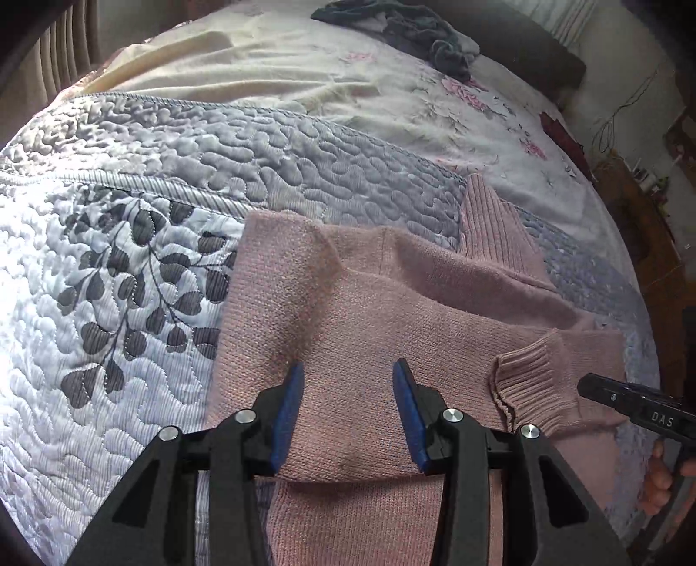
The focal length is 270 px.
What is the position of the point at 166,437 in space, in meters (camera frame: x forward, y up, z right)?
(0.060, -0.044, -0.056)

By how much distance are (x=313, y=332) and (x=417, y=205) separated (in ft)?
0.61

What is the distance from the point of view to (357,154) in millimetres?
257

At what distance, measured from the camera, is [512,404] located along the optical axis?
0.17m

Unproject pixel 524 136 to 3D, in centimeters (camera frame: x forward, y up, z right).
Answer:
(51.5, 43.7, 48.6)

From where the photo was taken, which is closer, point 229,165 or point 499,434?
point 499,434

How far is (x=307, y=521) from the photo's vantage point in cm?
10.4

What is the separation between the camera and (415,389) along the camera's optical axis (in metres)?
0.09

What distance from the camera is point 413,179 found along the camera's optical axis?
0.894ft

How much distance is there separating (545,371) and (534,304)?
0.09 metres

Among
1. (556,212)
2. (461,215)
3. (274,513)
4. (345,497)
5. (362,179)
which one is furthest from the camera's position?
(556,212)

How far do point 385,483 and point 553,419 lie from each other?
6.28 inches

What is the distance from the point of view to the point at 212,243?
0.17 metres

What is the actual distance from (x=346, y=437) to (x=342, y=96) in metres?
0.39

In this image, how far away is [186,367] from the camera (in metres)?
0.13

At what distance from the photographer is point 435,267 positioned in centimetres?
21.4

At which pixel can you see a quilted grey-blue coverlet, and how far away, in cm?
(217, 143), 19.0 cm

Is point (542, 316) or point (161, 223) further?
point (542, 316)
